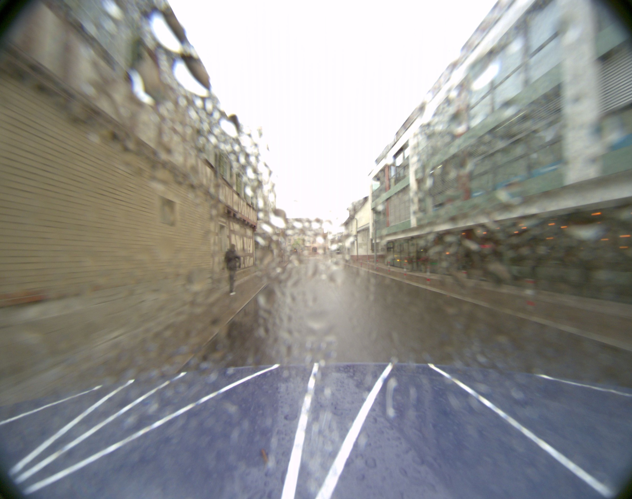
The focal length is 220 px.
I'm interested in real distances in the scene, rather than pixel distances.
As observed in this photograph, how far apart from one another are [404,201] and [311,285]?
30.7 ft

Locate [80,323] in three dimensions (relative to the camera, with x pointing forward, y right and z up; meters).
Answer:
(3.21, -3.43, -1.03)

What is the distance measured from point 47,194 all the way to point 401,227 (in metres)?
15.7

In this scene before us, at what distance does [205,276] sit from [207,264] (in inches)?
17.8

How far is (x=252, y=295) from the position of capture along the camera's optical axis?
8148 millimetres

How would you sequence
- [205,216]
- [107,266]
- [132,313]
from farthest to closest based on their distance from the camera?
1. [205,216]
2. [132,313]
3. [107,266]

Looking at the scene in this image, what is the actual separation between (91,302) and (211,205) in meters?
5.18

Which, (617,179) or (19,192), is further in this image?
(617,179)

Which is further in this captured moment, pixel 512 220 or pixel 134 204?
pixel 512 220

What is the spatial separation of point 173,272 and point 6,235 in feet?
10.9

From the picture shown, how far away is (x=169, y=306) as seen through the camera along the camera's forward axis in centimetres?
532

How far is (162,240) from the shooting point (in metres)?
5.24

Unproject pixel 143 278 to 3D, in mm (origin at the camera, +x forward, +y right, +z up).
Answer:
(4576, -3582, -545)

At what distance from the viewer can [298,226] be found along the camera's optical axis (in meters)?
71.4

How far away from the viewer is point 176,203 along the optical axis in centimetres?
592

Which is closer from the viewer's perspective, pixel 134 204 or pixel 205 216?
pixel 134 204

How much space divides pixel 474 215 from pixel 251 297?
946 centimetres

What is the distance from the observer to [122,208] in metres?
4.09

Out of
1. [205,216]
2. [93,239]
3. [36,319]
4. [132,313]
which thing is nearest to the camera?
[36,319]

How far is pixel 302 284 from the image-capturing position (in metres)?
10.6

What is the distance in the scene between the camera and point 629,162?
4637 mm

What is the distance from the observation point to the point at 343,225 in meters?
38.2

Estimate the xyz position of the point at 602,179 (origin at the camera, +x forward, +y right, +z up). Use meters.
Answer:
(5.07, 6.50, 1.66)
